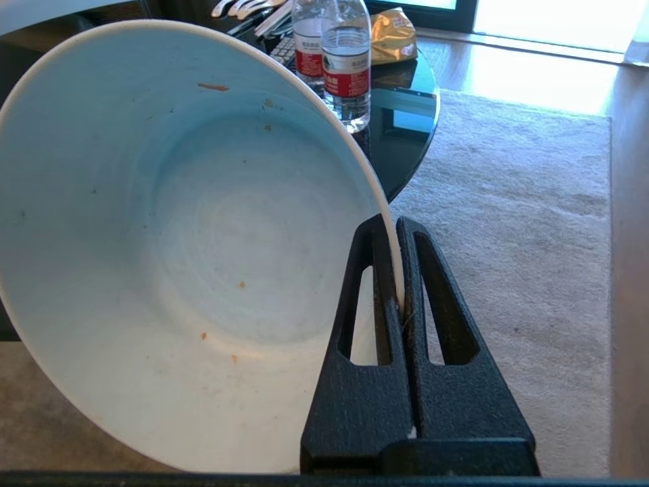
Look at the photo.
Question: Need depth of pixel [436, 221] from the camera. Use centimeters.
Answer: Estimated at 111.3 cm.

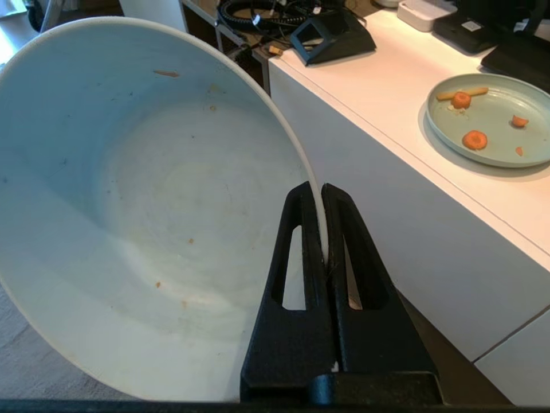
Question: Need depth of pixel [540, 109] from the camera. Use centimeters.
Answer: Estimated at 53.3 cm.

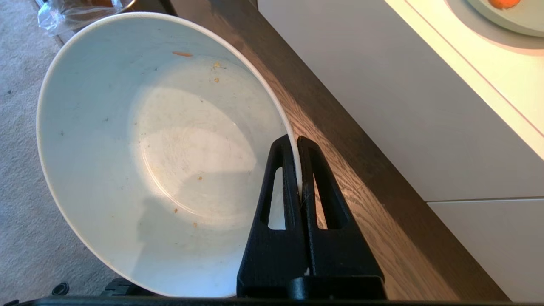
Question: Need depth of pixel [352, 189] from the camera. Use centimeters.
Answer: Estimated at 68.8 cm.

